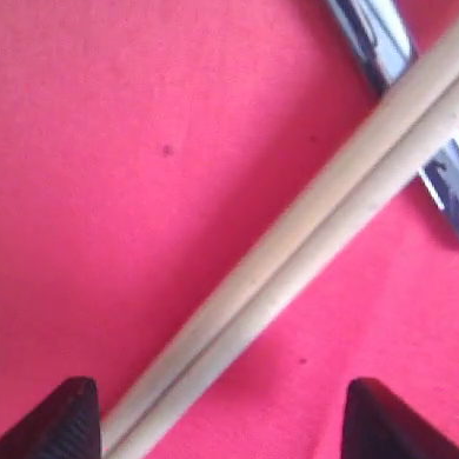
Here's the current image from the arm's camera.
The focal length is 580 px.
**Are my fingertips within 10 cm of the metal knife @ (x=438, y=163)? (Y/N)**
Y.

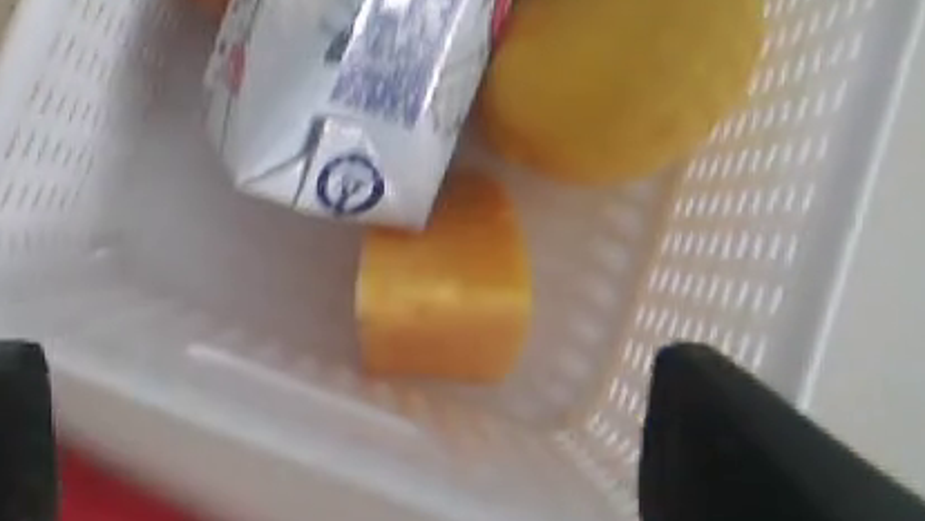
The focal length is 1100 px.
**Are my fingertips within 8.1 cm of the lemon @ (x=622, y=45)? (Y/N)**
N.

